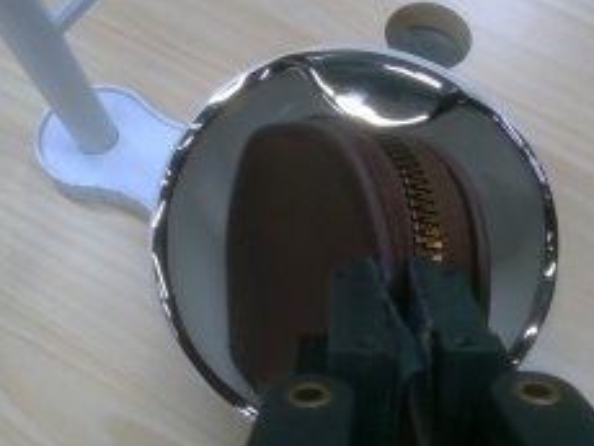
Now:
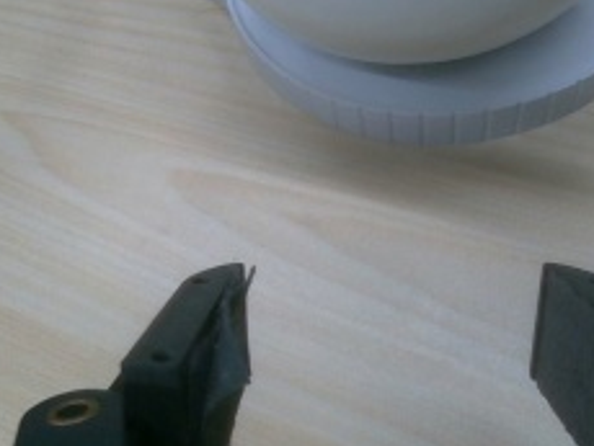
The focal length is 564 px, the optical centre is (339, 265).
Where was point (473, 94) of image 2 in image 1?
hidden
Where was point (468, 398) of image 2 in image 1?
out of view
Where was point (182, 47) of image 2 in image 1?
[136, 286]
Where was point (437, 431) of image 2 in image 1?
out of view
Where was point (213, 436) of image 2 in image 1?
on the gripper
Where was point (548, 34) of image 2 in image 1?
hidden
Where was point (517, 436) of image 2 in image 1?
out of view
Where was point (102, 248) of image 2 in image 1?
out of view
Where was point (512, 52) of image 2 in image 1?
hidden
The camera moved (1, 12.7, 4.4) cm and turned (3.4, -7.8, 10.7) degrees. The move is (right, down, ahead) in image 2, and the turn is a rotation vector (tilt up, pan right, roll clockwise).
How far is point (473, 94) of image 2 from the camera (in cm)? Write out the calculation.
Match in image 1: hidden, so can't triangulate
Depth by eye ≈ 17.9 cm
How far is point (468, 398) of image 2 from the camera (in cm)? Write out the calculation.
Match in image 1: out of view, so can't triangulate
Depth by eye ≈ 15.6 cm
